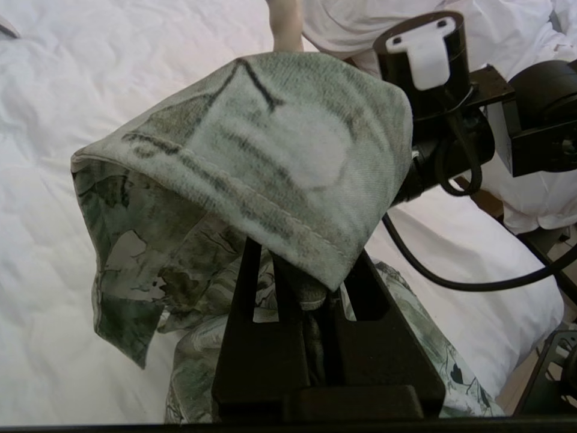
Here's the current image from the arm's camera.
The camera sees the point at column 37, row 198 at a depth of 46.1 centimeters.
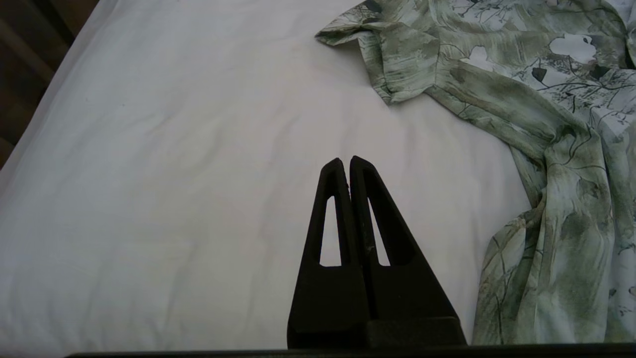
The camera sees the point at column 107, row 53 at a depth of 40.2 centimeters.
